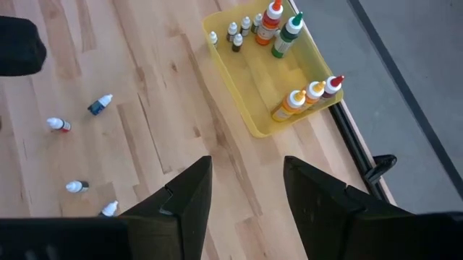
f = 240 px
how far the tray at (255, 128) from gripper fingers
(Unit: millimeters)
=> 317
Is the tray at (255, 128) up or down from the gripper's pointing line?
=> down
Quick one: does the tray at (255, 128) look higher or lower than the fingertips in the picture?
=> higher
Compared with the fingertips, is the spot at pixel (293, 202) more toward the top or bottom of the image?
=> bottom
